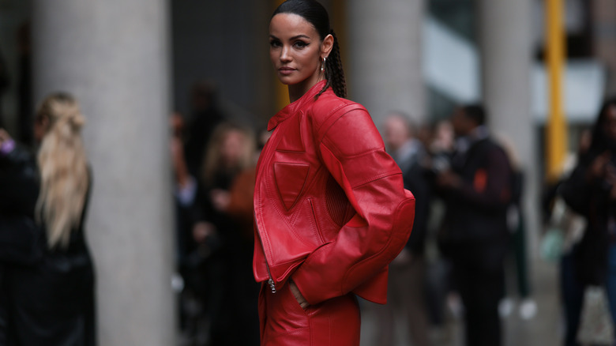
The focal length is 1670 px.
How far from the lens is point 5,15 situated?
60.7ft

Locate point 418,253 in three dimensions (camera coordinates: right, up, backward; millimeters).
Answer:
(1036, -748, -15586)

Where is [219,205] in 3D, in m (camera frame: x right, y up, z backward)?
(-0.78, -0.29, -14.62)

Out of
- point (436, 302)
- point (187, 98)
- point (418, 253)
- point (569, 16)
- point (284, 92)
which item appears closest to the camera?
point (418, 253)

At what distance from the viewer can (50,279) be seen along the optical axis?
31.6 ft

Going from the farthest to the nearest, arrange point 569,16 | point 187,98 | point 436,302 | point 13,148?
point 569,16 → point 187,98 → point 436,302 → point 13,148

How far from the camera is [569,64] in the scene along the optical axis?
137 feet

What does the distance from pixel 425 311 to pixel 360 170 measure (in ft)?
34.9

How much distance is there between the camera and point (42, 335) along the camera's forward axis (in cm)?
965

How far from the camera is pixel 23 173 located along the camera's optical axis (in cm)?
954

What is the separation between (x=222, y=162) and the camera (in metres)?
15.5

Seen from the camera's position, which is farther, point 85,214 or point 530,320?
point 530,320

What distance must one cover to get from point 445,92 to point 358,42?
19.8 metres

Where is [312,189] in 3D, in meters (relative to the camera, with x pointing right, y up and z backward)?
(0.01, -0.05, -5.60)

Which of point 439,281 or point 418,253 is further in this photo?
point 439,281

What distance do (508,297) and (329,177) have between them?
18.0 m

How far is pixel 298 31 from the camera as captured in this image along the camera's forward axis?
563 centimetres

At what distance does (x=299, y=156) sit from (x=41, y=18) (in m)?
6.50

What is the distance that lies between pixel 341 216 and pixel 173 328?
7271 mm

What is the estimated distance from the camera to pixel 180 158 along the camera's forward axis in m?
17.3

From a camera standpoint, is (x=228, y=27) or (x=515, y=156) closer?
(x=515, y=156)

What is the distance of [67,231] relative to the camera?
9742 mm

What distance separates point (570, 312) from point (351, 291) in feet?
26.2
